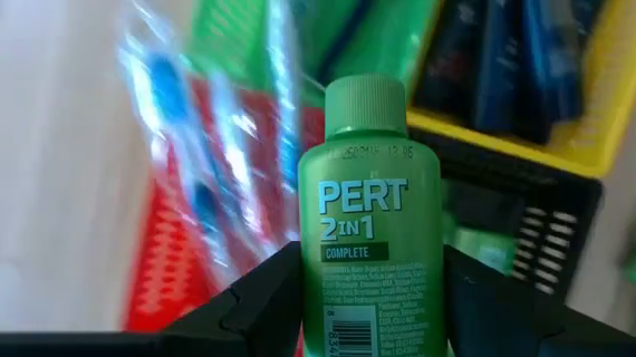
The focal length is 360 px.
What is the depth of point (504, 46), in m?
0.204
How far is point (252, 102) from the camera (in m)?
0.181
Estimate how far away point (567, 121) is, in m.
0.207
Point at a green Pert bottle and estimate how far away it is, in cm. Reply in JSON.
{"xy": [371, 173], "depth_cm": 8.7}
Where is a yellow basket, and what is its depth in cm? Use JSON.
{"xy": [578, 151], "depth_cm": 20.1}
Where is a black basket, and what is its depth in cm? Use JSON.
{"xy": [561, 194], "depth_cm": 20.6}
